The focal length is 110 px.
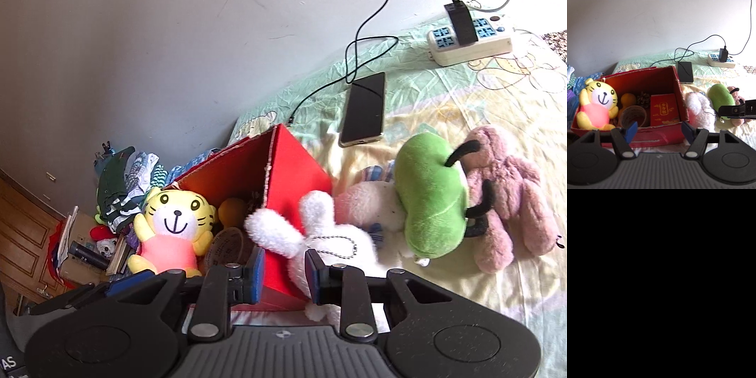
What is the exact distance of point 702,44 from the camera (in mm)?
619

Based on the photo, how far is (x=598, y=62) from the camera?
65.2 centimetres

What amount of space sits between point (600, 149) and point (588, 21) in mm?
725

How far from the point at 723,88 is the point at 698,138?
0.279 m

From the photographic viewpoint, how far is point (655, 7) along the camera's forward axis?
44.0 cm

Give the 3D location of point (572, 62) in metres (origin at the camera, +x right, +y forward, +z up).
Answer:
(-0.699, 0.605, 0.253)

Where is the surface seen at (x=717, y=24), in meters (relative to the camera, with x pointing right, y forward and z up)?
(0.351, 0.505, 0.439)

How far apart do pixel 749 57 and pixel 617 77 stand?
0.999 m

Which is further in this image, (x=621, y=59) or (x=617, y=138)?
(x=621, y=59)

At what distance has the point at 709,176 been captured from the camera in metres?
0.039

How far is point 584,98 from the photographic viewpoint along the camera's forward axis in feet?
0.786

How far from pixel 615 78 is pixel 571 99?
14.55 inches

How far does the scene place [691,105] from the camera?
0.684ft

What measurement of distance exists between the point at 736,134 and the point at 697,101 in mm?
213

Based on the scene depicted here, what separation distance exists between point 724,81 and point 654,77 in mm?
327

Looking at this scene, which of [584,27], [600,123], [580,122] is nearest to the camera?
[580,122]

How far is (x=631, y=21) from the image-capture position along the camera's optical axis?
1.610 feet

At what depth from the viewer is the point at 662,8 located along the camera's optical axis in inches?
17.70

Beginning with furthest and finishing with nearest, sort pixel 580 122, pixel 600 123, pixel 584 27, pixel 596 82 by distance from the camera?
pixel 584 27, pixel 596 82, pixel 600 123, pixel 580 122

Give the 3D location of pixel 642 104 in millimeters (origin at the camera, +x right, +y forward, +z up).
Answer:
(-63, 364, -35)

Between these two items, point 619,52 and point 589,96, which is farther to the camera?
point 619,52

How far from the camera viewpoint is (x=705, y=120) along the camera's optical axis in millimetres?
219

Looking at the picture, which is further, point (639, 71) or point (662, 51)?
point (662, 51)
